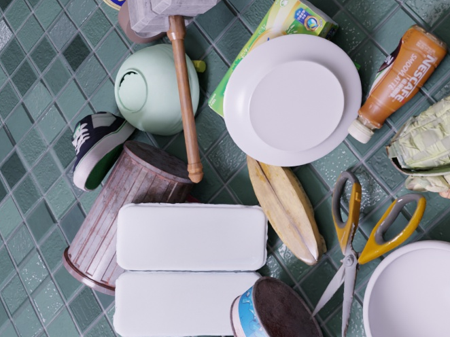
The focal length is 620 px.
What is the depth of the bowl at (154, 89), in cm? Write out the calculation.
Edge pixels: (114, 89), (200, 89)
True span ≈ 13.6 cm
Span in the image = 200 - 114 = 86 px
Distance from the camera = focal length · true span / span in the image = 620 · 13.6 / 86 = 98.0 cm
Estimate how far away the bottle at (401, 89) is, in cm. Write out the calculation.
Edge pixels: (432, 34), (354, 138)
True span ≈ 17.1 cm
Span in the image = √((432 - 354)² + (138 - 34)²) = 130 px
Distance from the camera = focal length · true span / span in the image = 620 · 17.1 / 130 = 81.6 cm
